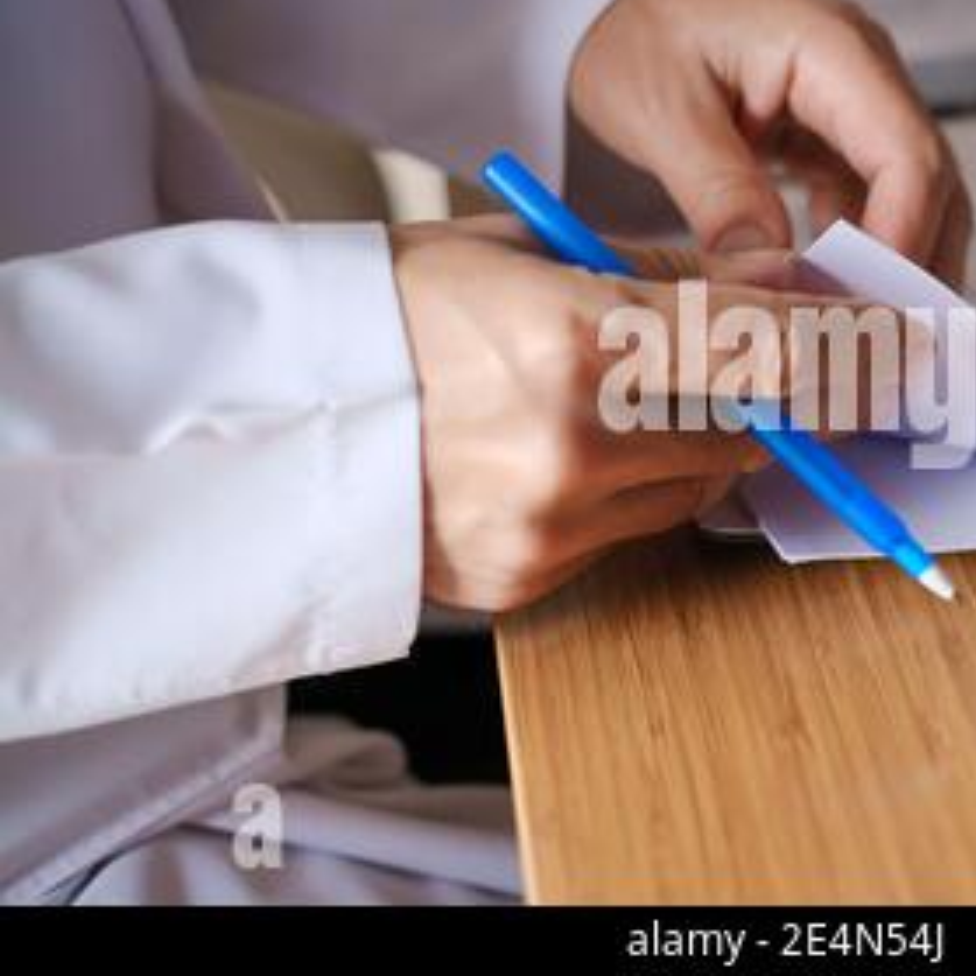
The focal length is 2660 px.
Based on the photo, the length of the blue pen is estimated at 13.5cm.
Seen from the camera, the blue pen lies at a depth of 56.9cm.
